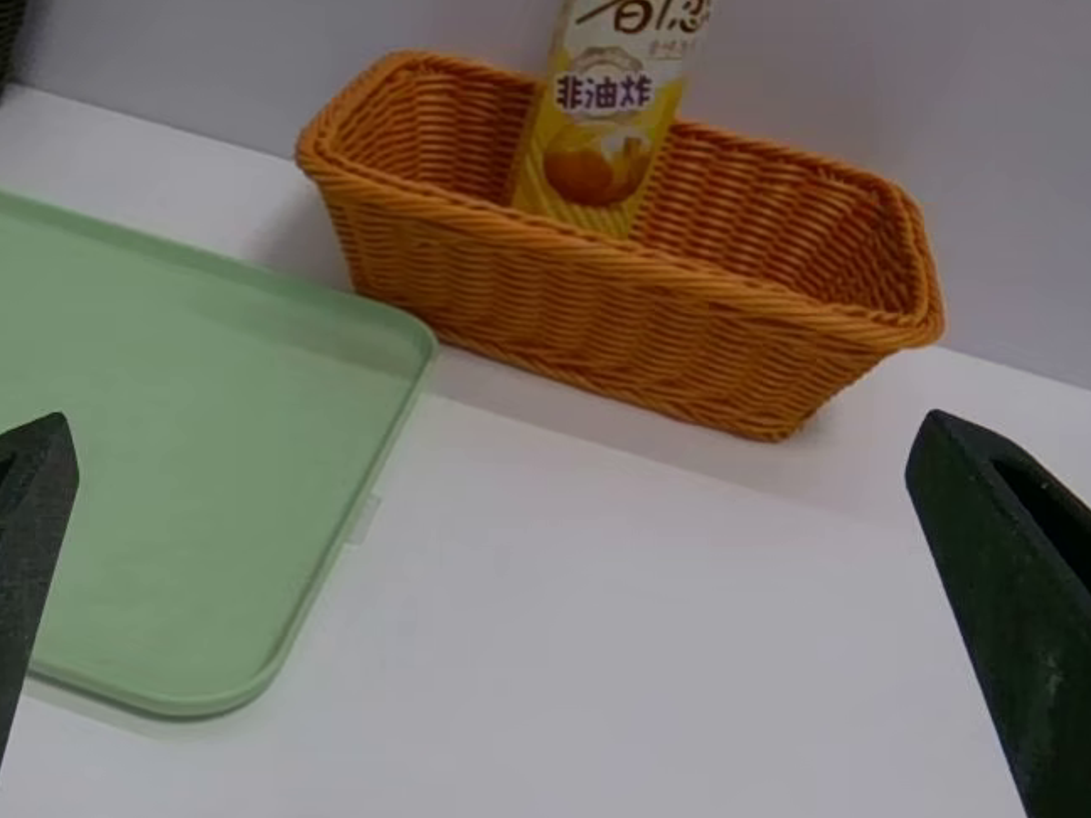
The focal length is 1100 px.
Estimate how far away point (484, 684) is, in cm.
37.5
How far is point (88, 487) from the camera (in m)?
0.42
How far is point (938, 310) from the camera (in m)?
0.46
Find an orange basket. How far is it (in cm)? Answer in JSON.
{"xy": [718, 317], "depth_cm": 46.5}
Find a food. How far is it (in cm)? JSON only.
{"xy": [598, 148], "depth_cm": 48.9}
